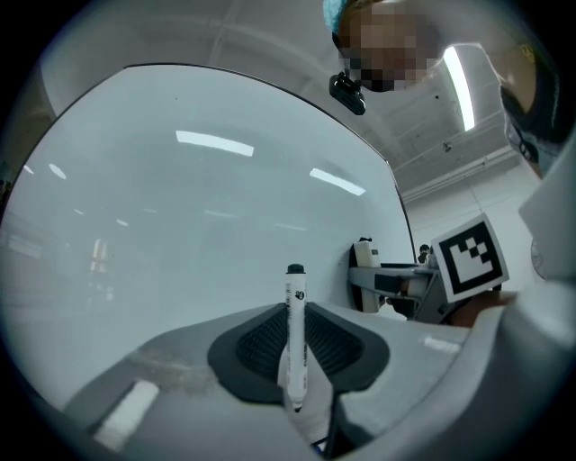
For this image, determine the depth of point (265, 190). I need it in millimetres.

Approximately 180 mm

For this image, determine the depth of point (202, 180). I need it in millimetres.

Approximately 141 mm

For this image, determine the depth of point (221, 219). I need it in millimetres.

Approximately 143 mm

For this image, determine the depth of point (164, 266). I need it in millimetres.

Approximately 100 mm

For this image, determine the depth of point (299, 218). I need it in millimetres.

Approximately 194 mm

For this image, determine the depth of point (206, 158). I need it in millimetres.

Approximately 150 mm

